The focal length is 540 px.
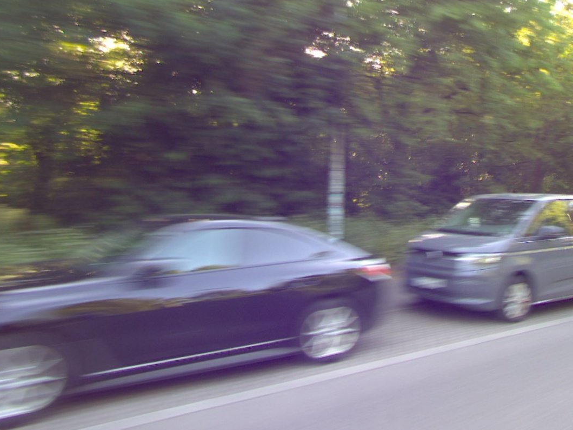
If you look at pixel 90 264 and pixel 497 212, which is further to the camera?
pixel 497 212

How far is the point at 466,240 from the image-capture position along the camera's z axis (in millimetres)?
7482

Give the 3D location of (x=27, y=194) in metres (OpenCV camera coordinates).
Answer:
(-4.76, -0.36, 10.61)

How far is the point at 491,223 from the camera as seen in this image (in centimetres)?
824

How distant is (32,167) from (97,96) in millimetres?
1620

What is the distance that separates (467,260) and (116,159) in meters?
6.53

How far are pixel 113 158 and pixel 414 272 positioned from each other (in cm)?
570

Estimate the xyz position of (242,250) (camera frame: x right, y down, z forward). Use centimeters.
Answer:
(-39, 31, 502)

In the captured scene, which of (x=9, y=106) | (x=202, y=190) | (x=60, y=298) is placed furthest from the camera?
(x=202, y=190)

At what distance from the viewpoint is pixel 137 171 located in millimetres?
10423

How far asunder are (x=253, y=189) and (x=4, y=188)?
1495 cm

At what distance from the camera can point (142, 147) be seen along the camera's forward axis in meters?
9.89

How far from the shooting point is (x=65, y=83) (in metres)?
9.02

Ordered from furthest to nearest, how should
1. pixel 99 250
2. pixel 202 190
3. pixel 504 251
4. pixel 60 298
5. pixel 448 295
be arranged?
pixel 202 190, pixel 448 295, pixel 504 251, pixel 99 250, pixel 60 298

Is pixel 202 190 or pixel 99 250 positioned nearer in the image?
pixel 99 250

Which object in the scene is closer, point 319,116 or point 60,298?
point 60,298

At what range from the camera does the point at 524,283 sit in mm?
7457

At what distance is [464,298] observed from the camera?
7.26 m

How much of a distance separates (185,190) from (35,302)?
6.31m

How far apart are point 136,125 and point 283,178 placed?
3322mm

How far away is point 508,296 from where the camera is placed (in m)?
7.28

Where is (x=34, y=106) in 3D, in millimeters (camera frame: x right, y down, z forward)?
(-3718, -1565, 8529)

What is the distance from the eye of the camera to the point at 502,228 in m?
7.82
